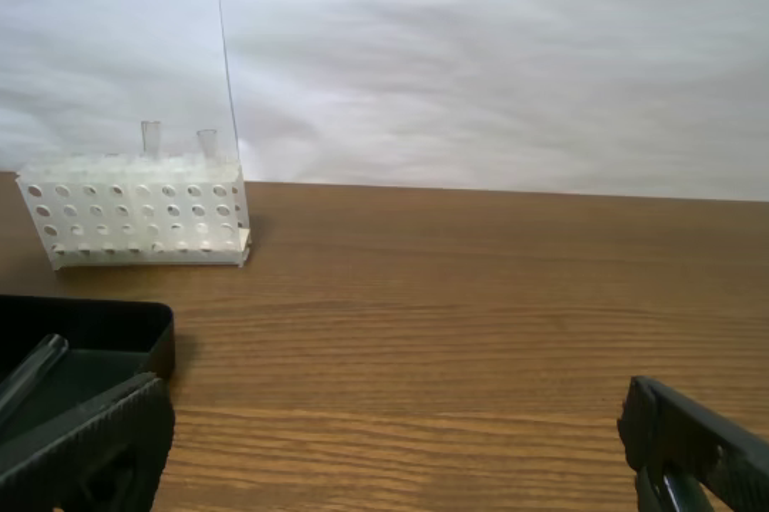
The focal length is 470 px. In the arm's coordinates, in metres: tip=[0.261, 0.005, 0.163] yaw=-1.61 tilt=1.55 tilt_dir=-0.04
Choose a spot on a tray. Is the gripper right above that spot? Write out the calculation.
Tray: at (70, 334)
Going straight down, the gripper lands: below the image
Gap right in the image ≈ -0.238 m
Gap up in the image ≈ 0.194 m
Image right, in the arm's axes = (cos(yaw), sin(yaw)) = (cos(-1.61), sin(-1.61)) = (-0.039, -0.999)
Image up, in the arm's axes = (-sin(yaw), cos(yaw)) = (0.999, -0.039)
Move = gap right * image right + gap up * image up = -0.238 * (-0.039, -0.999) + 0.194 * (0.999, -0.039) = (0.203, 0.230) m
Target = tip + move = (0.261, 0.005) + (0.203, 0.230) = (0.464, 0.235) m
Length of the move = sqrt(0.203^2 + 0.230^2) = 0.307 m
Lined up (within 0.02 m)? 0.307 >= 0.02, so no
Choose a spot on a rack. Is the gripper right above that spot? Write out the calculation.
Rack: at (134, 215)
Going straight down, the gripper lands: below the image
Gap right in the image ≈ -0.237 m
Gap up in the image ≈ 0.307 m
Image right, in the arm's axes = (cos(yaw), sin(yaw)) = (cos(-1.61), sin(-1.61)) = (-0.039, -0.999)
Image up, in the arm's axes = (-sin(yaw), cos(yaw)) = (0.999, -0.039)
Move = gap right * image right + gap up * image up = -0.237 * (-0.039, -0.999) + 0.307 * (0.999, -0.039) = (0.316, 0.225) m
Target = tip + move = (0.261, 0.005) + (0.316, 0.225) = (0.577, 0.230) m
Length of the move = sqrt(0.316^2 + 0.225^2) = 0.388 m
Lined up (within 0.02 m)? 0.388 >= 0.02, so no
